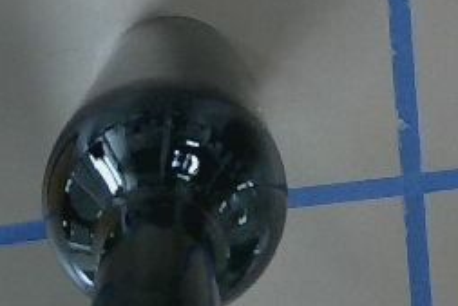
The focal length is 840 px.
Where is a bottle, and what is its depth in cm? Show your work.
Pixel: (165, 191)
Opposite edges: (60, 257), (284, 221)
Size in pixels = √((284 − 60)² + (257 − 221)²) = 227 px
True size ≈ 6.6 cm
Depth = focal length × true size ÷ size in pixels = 840 × 6.6 ÷ 227 = 24.4 cm
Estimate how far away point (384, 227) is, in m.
0.405
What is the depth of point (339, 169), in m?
0.400
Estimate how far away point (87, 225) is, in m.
0.233
